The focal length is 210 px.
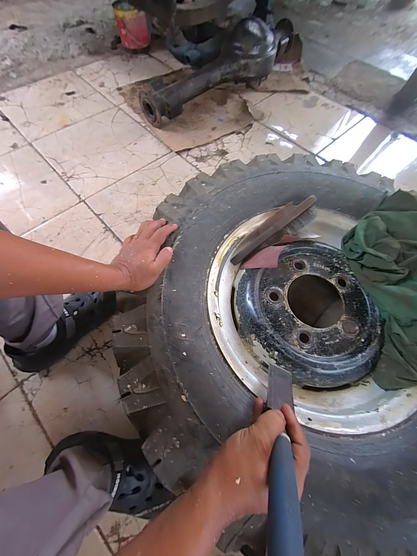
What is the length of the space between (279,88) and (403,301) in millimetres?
1202

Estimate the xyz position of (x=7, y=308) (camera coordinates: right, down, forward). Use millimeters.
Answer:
(-327, 49, 337)

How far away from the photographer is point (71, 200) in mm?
718

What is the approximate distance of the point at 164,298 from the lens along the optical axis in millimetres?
364

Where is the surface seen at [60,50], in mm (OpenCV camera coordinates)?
(-795, -1225, 1116)

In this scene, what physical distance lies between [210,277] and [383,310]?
1.100 ft

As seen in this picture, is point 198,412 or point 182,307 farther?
point 182,307

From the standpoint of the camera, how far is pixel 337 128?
3.067 ft

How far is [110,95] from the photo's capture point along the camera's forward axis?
3.203 ft

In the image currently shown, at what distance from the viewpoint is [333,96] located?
1039mm

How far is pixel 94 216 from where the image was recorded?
27.27 inches

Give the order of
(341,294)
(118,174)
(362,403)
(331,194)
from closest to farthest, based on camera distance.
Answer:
(362,403) < (341,294) < (331,194) < (118,174)

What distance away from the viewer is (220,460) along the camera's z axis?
0.21 m

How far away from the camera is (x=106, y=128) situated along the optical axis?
0.88 m

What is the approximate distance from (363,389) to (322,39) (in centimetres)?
207.5

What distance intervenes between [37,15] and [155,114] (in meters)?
1.47

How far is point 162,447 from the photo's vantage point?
0.29m

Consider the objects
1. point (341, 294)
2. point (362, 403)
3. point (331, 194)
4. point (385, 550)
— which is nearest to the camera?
point (385, 550)

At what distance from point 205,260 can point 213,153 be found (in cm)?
63.6

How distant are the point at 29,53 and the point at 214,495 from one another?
194.0 centimetres

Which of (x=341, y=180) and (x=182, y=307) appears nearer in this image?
(x=182, y=307)

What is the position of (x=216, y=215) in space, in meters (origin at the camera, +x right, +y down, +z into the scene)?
(0.018, -0.135, 0.447)

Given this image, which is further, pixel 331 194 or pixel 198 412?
pixel 331 194
